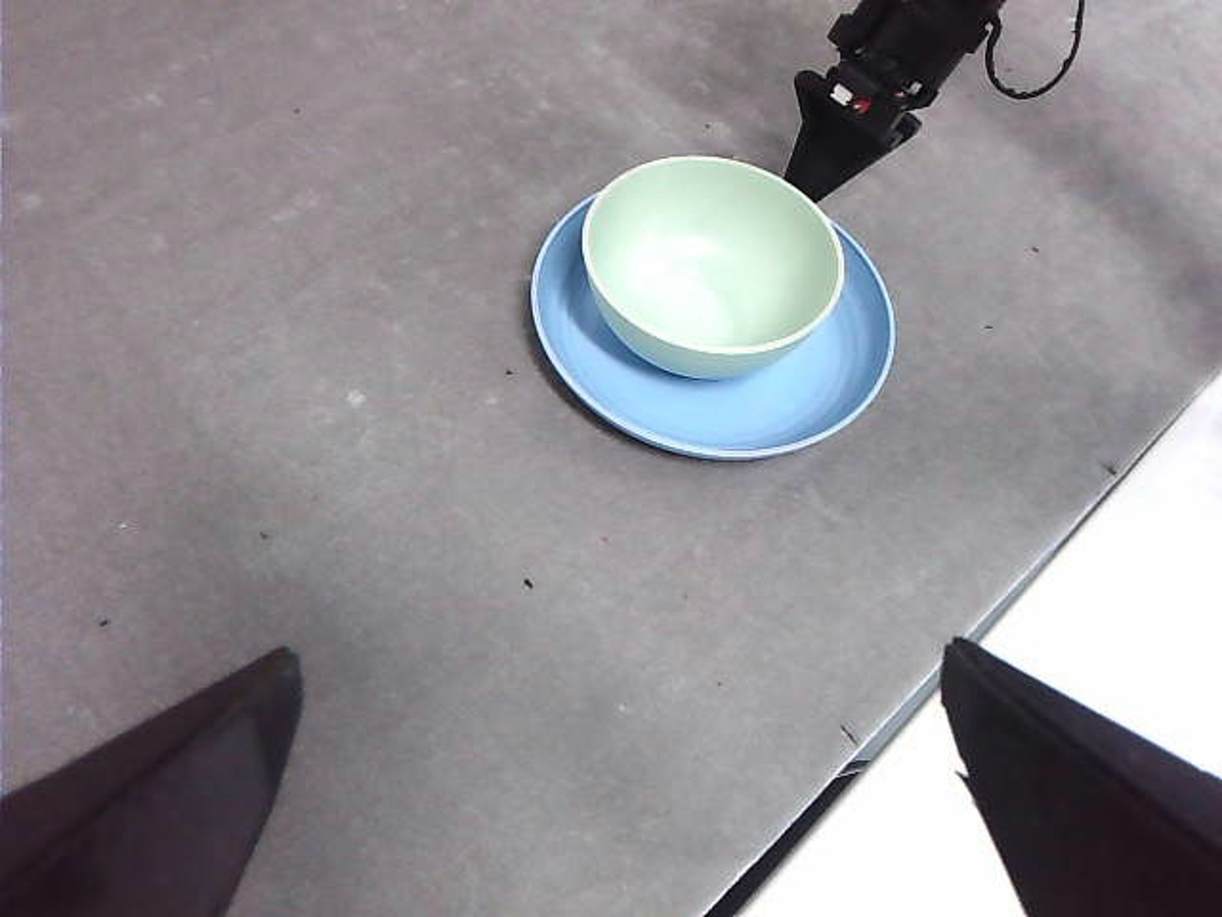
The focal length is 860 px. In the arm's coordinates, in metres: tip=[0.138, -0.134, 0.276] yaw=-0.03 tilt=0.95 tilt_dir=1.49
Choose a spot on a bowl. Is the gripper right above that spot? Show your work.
Bowl: pixel (715, 262)
Spot straight below the gripper: (584, 909)
Gap right in the picture ≈ 0.067 m
Gap up in the picture ≈ 0.336 m
Picture right, in the arm's axes = (cos(yaw), sin(yaw)) = (cos(-0.03), sin(-0.03)) = (1.000, -0.030)
Picture up, in the arm's axes = (-sin(yaw), cos(yaw)) = (0.030, 1.000)
Move = gap right × picture right + gap up × picture up = 0.067 × (1.000, -0.030) + 0.336 × (0.030, 1.000) = (0.077, 0.334) m
New position = tip + move = (0.138, -0.134) + (0.077, 0.334) = (0.215, 0.200) m
Length of the move = √(0.077² + 0.334²) = 0.343 m
Lined up (within 0.02 m)? 0.343 ≥ 0.02, so no
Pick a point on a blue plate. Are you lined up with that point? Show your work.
Blue plate: pixel (787, 405)
Spot straight below the gripper: (584, 909)
Gap right in the picture ≈ 0.101 m
Gap up in the picture ≈ 0.237 m
Picture right, in the arm's axes = (cos(yaw), sin(yaw)) = (cos(-0.03), sin(-0.03)) = (1.000, -0.030)
Picture up, in the arm's axes = (-sin(yaw), cos(yaw)) = (0.030, 1.000)
Move = gap right × picture right + gap up × picture up = 0.101 × (1.000, -0.030) + 0.237 × (0.030, 1.000) = (0.108, 0.234) m
New position = tip + move = (0.138, -0.134) + (0.108, 0.234) = (0.246, 0.100) m
Length of the move = √(0.108² + 0.234²) = 0.258 m
Lined up (within 0.02 m)? 0.258 ≥ 0.02, so no
